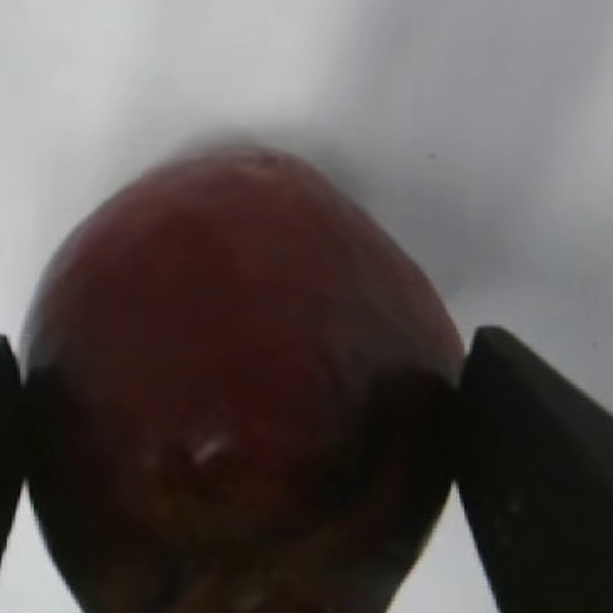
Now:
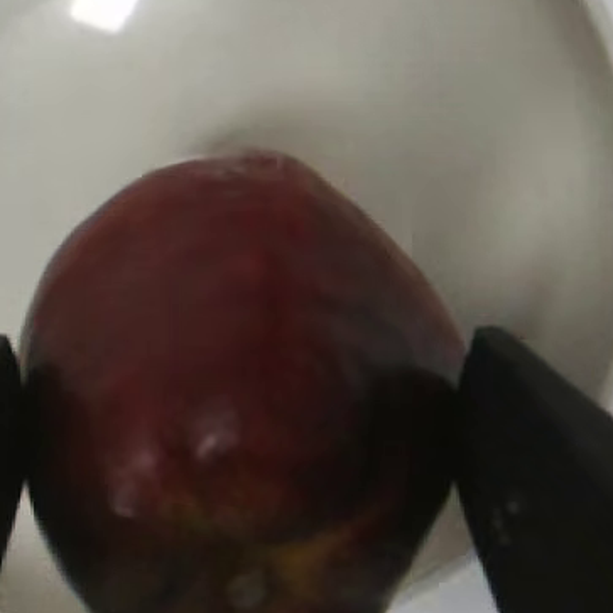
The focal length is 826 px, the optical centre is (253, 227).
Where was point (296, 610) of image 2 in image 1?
moved
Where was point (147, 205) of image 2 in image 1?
moved
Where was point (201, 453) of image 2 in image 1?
moved
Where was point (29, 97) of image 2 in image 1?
out of view
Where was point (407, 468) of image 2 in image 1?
on the gripper
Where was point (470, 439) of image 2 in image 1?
on the gripper
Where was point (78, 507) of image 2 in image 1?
on the gripper
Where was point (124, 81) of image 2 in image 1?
out of view
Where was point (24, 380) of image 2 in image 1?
on the gripper
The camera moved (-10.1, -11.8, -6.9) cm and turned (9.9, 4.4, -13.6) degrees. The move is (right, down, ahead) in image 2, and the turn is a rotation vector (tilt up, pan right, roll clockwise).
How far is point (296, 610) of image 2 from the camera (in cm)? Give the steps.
Match in image 1: it moved, so can't triangulate
Estimated depth ≈ 10.0 cm
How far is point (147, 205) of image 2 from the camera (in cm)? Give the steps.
Match in image 1: it moved, so can't triangulate
Estimated depth ≈ 12.0 cm
